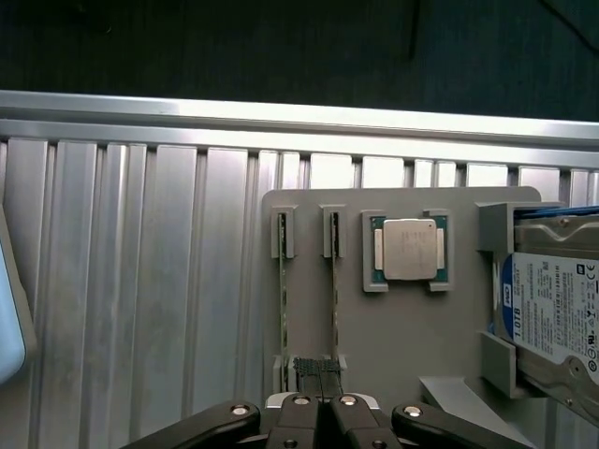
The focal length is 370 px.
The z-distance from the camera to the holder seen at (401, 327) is 27.2 centimeters.
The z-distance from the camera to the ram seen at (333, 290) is 26.0 centimeters.
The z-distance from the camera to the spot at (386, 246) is 25.9 centimeters.
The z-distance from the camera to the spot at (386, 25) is 115.5 centimeters.
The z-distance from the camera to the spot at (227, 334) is 27.8 centimeters.
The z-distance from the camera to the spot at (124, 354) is 28.1 centimeters.
